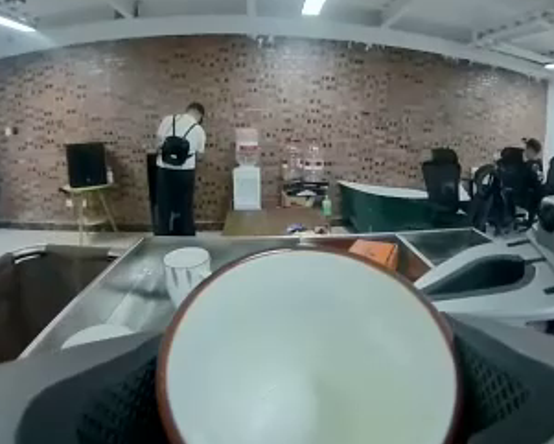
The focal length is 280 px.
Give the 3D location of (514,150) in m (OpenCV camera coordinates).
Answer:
(2.718, -0.761, 2.457)

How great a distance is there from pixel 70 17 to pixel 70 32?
0.711ft

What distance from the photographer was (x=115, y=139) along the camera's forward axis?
3.178 m

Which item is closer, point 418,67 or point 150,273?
point 150,273

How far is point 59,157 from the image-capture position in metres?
3.172

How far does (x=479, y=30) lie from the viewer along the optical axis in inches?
105.74

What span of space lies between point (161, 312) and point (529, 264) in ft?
1.640

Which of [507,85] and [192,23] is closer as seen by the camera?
[192,23]

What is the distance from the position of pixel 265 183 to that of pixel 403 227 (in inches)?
68.88

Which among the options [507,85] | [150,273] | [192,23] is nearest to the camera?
[150,273]

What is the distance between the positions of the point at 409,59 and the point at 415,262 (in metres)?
3.764

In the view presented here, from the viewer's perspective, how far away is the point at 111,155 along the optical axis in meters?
3.234

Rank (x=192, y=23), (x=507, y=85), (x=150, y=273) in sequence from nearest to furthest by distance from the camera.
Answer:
(x=150, y=273) < (x=192, y=23) < (x=507, y=85)

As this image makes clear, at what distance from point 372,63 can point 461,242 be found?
3366 millimetres

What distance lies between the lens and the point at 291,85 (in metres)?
3.142

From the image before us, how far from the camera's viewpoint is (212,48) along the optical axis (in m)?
2.948

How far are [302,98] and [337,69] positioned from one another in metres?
0.601

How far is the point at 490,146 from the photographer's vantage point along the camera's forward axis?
353.8cm

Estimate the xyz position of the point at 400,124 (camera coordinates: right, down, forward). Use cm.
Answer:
(165.8, -130.2, 336.5)

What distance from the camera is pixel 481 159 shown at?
359.4 centimetres

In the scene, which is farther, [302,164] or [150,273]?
[302,164]

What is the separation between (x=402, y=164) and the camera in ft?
11.612

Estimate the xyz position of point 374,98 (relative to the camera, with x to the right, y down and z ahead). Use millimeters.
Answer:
(1259, -1599, 3244)
